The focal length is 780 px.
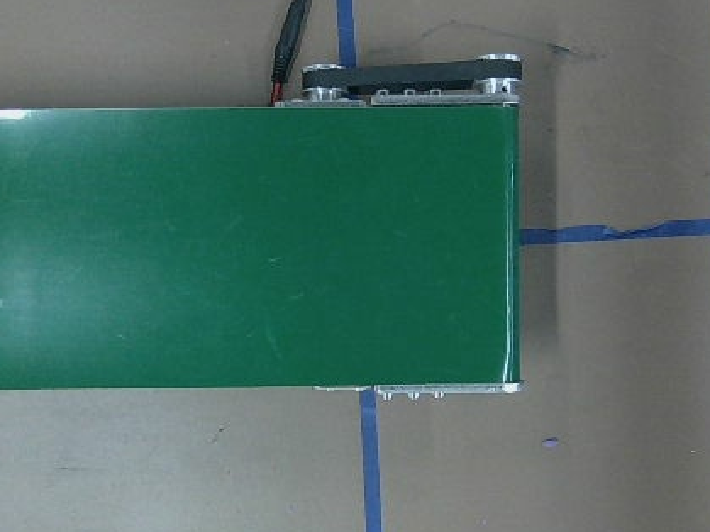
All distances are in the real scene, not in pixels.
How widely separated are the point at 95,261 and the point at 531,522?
12.23 inches

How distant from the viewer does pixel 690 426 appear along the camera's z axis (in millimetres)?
493

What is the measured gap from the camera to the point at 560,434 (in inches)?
19.48

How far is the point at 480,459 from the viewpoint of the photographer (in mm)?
496

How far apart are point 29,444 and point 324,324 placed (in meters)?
0.220

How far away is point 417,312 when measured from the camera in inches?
16.49

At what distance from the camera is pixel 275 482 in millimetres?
498

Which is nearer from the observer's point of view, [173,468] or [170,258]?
[170,258]

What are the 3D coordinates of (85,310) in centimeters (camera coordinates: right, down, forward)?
(-14.4, 2.4, 42.4)

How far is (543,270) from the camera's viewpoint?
0.491 meters

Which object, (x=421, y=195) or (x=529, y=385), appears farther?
(x=529, y=385)

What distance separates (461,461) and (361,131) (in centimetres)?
22.1

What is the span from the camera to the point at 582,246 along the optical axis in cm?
49.0

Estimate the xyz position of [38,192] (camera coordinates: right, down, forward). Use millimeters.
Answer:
(-168, -39, 424)

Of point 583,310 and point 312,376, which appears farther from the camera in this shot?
point 583,310

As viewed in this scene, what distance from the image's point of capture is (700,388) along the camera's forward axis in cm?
49.2

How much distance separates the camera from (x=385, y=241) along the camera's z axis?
1.378 ft

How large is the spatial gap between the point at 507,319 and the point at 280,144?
6.03 inches

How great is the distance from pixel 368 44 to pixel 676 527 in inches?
14.43

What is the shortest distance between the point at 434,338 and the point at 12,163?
24.3 centimetres

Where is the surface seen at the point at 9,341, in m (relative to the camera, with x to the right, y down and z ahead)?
(-0.184, 0.040, 0.425)
